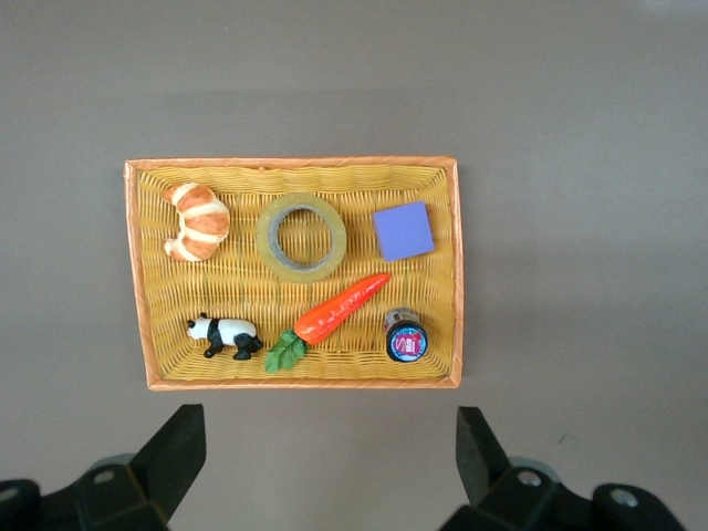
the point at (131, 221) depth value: 50.6 centimeters
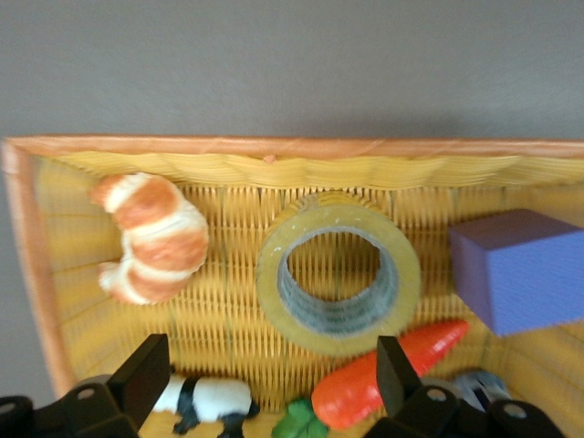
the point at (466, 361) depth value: 30.4 centimeters
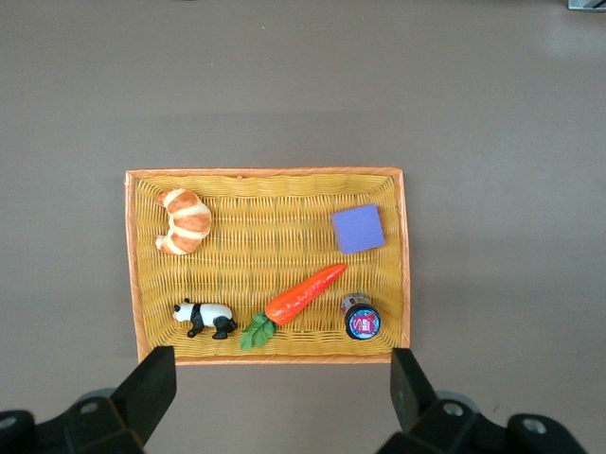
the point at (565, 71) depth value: 57.8 centimeters
